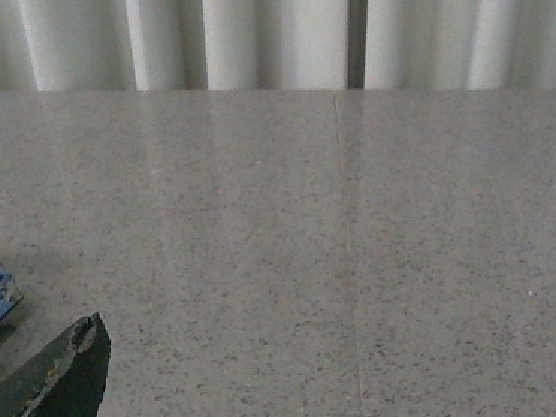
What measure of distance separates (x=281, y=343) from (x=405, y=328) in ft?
0.231

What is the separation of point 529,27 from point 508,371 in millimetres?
476

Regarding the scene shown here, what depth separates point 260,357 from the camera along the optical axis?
31.8 cm

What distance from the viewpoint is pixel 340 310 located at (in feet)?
1.146

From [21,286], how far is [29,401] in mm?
324

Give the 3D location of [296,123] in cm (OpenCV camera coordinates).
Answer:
(1.8, -8.4, 58.3)

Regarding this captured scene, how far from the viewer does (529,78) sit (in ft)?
2.242

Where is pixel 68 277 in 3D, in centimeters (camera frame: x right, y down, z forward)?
(-13.4, 4.4, 38.1)

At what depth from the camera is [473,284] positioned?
366mm

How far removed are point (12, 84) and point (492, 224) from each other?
60.1 centimetres

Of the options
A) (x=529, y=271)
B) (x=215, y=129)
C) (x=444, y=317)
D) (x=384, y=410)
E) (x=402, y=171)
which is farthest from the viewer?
(x=215, y=129)

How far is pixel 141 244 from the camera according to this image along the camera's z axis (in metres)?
0.410

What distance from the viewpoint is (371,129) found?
1.869ft

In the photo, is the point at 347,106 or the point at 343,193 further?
the point at 347,106

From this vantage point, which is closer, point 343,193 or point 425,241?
point 425,241

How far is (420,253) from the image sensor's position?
1.299 feet

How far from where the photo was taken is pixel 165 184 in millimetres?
483

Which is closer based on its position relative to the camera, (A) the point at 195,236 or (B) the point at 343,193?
(A) the point at 195,236

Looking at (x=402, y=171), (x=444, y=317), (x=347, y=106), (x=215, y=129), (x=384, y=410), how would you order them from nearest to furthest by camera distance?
(x=384, y=410), (x=444, y=317), (x=402, y=171), (x=215, y=129), (x=347, y=106)

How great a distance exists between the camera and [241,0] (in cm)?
63.7

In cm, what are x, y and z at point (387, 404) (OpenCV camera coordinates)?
(5.4, 9.5, 29.0)

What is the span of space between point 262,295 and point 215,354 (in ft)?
0.176

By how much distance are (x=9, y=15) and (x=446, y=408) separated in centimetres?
64.4
